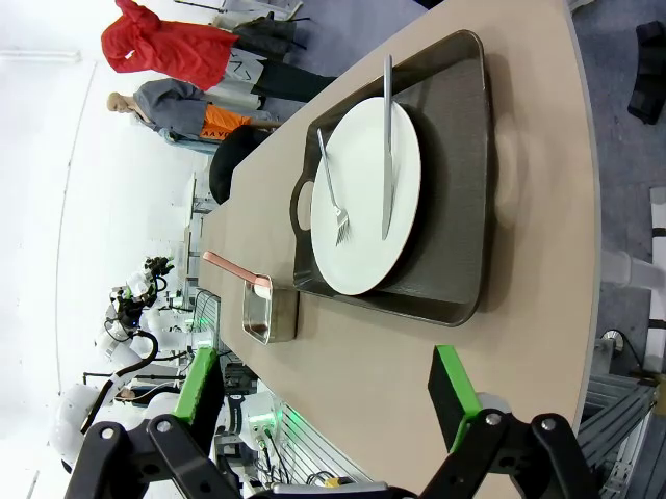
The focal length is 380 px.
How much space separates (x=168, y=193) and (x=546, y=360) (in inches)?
198.20

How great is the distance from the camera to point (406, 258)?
416 mm

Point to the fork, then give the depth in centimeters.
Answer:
(331, 191), 54.2 centimeters

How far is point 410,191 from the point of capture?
390 mm

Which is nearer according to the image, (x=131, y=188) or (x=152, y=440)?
(x=152, y=440)

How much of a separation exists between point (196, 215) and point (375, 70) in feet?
14.786

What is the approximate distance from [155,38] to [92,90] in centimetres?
317.6

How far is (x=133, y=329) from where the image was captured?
3.657ft

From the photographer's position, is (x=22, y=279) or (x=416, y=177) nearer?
(x=416, y=177)

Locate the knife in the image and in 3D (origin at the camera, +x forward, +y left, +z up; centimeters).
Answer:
[387, 146], at (42.0, -6.1, 12.6)

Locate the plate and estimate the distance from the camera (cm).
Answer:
(366, 199), 47.8 cm

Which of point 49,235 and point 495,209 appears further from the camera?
point 49,235

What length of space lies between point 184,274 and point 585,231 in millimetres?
4401

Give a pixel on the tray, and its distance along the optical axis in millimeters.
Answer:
(463, 177), 348 millimeters

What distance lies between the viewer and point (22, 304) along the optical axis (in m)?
3.510

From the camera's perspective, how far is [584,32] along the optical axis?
0.958m

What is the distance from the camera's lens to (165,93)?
2771 millimetres

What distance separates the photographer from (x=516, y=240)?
0.960 ft

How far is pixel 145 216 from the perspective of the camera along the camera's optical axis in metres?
4.449

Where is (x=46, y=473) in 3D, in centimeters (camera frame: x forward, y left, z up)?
(273.1, 316.2, -239.1)

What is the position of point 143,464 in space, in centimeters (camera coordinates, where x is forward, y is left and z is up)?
(8.5, 5.4, -5.8)
